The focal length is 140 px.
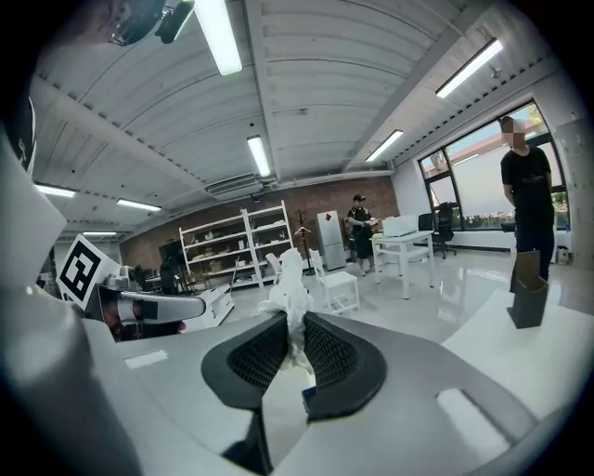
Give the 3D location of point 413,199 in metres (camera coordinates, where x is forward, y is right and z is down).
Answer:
(3.535, 3.625, -1.343)

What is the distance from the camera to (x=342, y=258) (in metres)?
3.57

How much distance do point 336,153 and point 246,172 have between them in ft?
7.52

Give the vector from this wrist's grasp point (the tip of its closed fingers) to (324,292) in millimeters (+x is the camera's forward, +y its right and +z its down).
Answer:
(2308, 498, 840)

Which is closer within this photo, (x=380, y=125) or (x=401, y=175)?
(x=380, y=125)

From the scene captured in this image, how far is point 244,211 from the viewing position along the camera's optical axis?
3.30 m

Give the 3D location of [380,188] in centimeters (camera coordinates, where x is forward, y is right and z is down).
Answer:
(416.5, 283.9, -183.5)

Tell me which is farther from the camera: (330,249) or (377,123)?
(330,249)

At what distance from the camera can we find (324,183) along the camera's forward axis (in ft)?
13.39

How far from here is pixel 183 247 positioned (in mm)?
3260

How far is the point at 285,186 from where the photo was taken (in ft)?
12.31

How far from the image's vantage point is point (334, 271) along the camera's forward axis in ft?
11.50

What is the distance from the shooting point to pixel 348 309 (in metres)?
1.59

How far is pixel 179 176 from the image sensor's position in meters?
2.19

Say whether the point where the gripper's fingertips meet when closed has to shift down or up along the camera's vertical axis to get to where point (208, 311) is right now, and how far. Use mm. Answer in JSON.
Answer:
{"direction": "down", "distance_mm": 910}

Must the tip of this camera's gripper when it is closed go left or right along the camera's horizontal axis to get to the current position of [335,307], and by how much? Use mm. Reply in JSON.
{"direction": "right", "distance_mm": 540}

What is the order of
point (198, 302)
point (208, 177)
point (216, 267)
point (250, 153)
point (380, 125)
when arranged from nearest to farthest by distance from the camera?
point (198, 302)
point (380, 125)
point (250, 153)
point (208, 177)
point (216, 267)

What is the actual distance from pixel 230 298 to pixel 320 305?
1.62m

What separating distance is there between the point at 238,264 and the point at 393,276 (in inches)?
139.10

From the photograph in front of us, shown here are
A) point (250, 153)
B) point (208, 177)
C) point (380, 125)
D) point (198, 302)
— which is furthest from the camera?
point (208, 177)

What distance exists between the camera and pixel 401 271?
218.8 centimetres

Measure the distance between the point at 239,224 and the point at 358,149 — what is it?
3661mm

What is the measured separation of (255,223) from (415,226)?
3685mm

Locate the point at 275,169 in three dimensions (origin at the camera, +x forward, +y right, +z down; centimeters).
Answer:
(307.0, -51.4, -171.6)

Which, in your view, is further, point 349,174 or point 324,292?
point 349,174

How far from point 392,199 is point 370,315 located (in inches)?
171.10

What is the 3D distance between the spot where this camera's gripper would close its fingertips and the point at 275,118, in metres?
2.53
